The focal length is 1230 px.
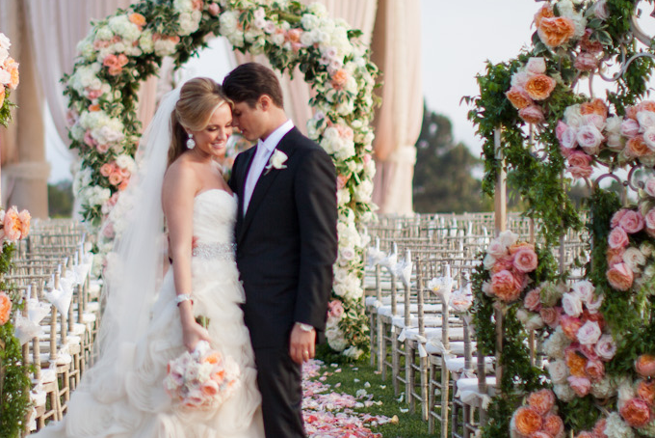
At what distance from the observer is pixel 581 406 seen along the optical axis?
5.33 m

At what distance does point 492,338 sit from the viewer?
5748 millimetres

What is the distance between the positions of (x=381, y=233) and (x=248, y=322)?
12957 mm

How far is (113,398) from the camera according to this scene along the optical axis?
494 centimetres

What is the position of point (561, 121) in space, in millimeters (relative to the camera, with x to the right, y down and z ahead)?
(983, -415, 5306)

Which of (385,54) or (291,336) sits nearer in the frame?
(291,336)

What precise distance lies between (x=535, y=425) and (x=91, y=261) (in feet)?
19.6

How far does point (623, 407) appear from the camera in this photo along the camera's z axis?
5.15 metres

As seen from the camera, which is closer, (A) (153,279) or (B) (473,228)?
(A) (153,279)

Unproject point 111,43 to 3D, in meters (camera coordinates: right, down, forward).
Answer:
(-1.81, -1.47, 10.15)

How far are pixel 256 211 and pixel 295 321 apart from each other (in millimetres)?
456

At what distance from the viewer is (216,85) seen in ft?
15.6

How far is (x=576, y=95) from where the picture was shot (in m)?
5.38

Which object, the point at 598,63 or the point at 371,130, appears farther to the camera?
the point at 371,130

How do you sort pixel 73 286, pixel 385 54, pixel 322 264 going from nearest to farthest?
pixel 322 264, pixel 73 286, pixel 385 54

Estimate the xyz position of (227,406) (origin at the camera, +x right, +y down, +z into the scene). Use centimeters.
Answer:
(-39, 73, 476)

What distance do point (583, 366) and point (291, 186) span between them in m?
1.51

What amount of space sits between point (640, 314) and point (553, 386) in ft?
1.78

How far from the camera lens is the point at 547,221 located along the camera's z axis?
210 inches

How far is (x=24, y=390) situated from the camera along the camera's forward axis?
546 cm

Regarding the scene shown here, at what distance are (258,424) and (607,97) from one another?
1999mm

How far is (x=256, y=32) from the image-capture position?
33.3 ft

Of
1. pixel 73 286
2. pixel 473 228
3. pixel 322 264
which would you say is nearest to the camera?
pixel 322 264
